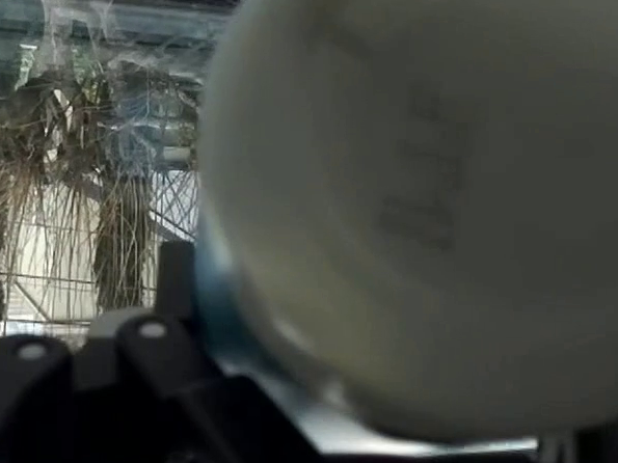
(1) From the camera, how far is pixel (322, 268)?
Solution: 9.3cm
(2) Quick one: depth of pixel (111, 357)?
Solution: 11.9cm
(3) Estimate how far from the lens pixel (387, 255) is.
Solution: 9.3cm
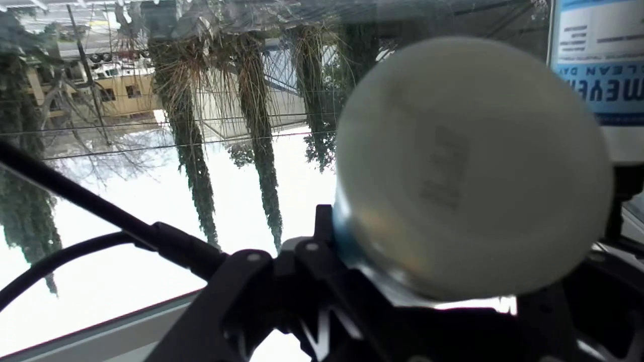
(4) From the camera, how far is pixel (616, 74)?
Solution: 17.8cm
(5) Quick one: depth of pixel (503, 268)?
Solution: 8.7cm
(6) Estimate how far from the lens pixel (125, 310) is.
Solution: 40.7cm
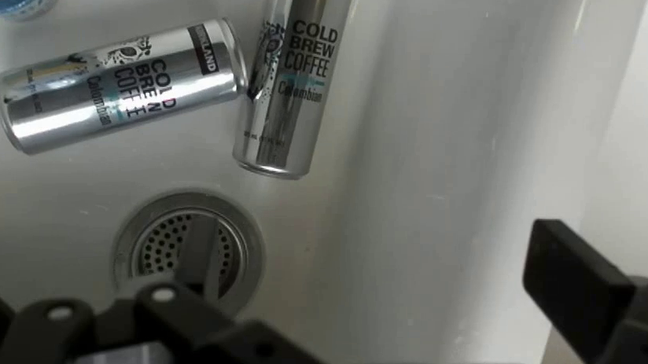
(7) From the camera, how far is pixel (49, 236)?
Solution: 40.5cm
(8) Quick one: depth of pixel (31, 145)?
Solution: 35.7cm
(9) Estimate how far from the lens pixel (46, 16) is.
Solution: 37.8cm
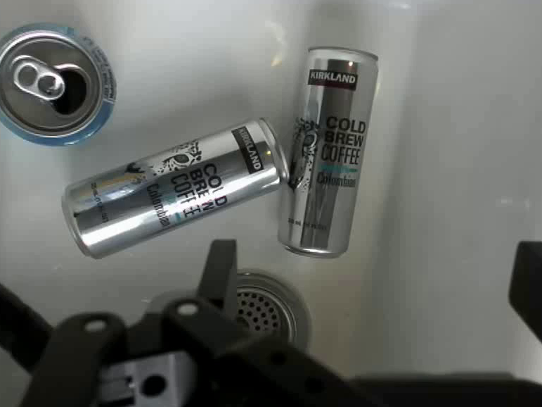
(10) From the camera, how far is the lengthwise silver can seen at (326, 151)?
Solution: 38.6cm
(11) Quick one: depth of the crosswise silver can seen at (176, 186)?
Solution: 36.4cm
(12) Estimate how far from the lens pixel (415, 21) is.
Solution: 42.7cm
